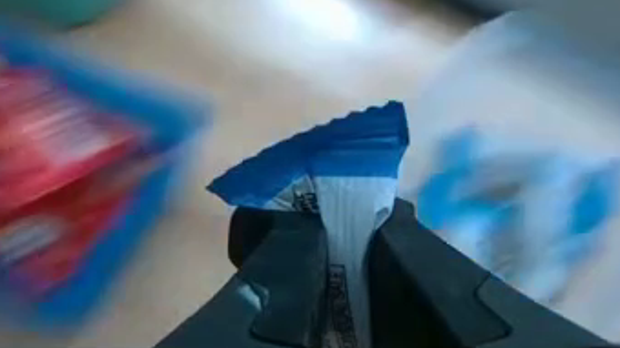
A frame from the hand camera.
Can you tell how far the surface at column 507, row 122 is from the camera (cm)?
Answer: 32.7 centimeters.
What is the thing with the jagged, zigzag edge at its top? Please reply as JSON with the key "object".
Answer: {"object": "wrapped packet"}
Quick one: how much further out is the surface at column 62, row 30 than the blue-and-white candy bar at column 329, row 163 (cm)?
Answer: 29.0 centimeters.
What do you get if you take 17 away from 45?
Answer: 28
how far between the blue-and-white candy bar at column 329, row 163 and the surface at column 62, row 30
Give it in cm.
Answer: 34.9 centimeters.
which one is more distant the surface at column 31, row 121 or the surface at column 239, row 57
Answer: The surface at column 239, row 57.
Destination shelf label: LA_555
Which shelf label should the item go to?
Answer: LA_555
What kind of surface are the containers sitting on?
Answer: A light beige surface
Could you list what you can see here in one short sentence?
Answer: I can see dark gripper fingers, a blue and white wrapped packet, a blue container with red items in it, and a pale container with blue and white items.
